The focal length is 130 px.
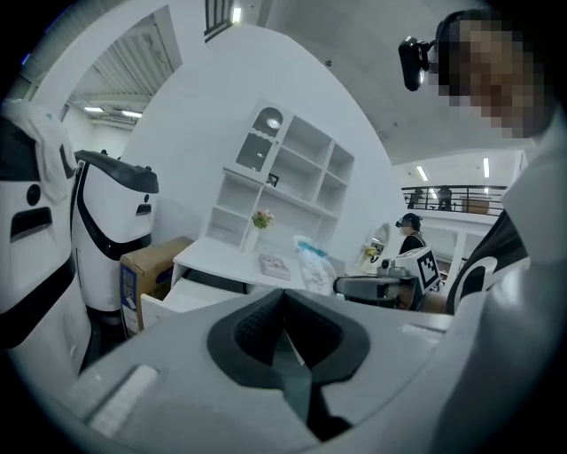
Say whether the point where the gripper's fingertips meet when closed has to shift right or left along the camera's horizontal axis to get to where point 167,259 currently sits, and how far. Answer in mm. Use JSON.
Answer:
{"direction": "left", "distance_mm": 630}

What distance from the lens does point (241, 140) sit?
0.818 meters

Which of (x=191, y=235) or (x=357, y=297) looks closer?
(x=357, y=297)

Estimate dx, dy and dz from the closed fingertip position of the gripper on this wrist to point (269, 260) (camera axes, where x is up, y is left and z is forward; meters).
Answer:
(-0.184, 0.103, 0.773)

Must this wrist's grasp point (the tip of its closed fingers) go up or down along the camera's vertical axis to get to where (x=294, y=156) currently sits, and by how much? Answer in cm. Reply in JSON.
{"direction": "up", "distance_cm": 60.9}

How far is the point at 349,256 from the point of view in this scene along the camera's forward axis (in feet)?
5.265

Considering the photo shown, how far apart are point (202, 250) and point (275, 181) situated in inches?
32.60

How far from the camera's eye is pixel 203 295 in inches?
21.02

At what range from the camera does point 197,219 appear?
3.353ft

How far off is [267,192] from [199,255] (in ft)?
2.528

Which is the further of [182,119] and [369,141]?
[369,141]

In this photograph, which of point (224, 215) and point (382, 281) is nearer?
point (382, 281)

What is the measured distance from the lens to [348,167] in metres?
1.202

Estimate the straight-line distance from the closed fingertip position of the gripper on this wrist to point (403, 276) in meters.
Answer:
0.199

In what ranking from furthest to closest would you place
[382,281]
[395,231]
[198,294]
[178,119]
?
[395,231] > [178,119] > [198,294] > [382,281]

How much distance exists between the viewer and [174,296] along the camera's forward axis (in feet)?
1.365

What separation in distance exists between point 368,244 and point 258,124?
1.870 meters

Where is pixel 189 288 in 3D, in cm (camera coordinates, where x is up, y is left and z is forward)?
(-29.7, 44.1, 51.3)

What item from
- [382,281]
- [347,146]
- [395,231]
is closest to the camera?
[382,281]

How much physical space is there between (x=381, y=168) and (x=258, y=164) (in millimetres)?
1874

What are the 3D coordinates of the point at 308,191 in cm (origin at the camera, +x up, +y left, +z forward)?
(29.3, -22.0, 114.6)

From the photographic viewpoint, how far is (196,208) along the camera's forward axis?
1.011m

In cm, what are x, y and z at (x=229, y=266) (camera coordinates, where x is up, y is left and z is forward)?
(-21.4, 27.8, 64.7)

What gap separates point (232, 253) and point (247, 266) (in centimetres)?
18.2

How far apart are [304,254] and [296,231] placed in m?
1.145

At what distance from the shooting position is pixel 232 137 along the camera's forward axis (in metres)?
1.030

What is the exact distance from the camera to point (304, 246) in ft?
0.627
